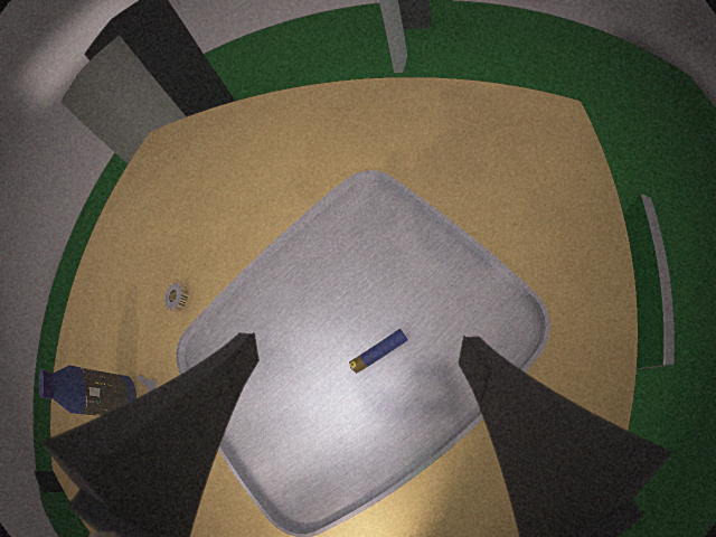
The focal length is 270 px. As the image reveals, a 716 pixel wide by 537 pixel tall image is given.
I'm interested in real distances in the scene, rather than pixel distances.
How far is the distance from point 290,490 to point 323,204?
25.1 cm

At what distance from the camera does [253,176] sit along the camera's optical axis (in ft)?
0.98

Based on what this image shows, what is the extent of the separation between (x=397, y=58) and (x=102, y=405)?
214.5cm

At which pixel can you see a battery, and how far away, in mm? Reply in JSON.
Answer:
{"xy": [378, 351], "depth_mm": 181}

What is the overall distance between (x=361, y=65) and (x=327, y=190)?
2.14 meters

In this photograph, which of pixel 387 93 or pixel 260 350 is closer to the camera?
pixel 260 350

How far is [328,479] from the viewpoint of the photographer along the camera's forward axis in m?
0.16

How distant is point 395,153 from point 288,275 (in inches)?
6.33

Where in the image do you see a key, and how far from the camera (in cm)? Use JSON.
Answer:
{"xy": [149, 383], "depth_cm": 22.7}

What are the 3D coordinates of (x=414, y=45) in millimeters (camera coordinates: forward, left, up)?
(1764, -486, 1919)

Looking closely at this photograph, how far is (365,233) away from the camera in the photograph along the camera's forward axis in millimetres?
230

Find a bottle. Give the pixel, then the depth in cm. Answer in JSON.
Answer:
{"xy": [86, 389], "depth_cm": 16.3}

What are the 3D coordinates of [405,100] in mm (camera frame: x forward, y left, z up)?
(293, -59, 210)

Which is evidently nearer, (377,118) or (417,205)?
(417,205)

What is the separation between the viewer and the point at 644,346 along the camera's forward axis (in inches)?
23.94

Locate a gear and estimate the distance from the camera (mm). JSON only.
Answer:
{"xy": [180, 297], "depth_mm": 248}

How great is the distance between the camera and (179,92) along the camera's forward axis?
1305 millimetres

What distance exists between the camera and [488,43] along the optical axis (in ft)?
5.32

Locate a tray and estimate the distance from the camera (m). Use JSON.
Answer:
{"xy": [335, 311], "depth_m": 0.210}

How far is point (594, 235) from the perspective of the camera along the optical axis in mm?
181

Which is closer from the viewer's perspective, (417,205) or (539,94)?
(417,205)

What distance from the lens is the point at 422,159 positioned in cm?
25.1
